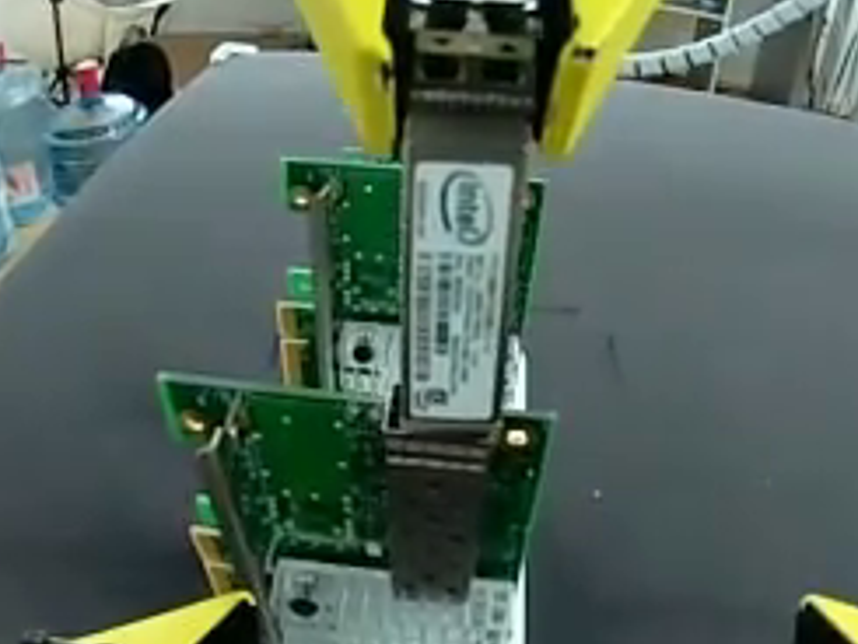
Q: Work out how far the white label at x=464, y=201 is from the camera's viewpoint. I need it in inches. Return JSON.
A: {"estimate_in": 3}
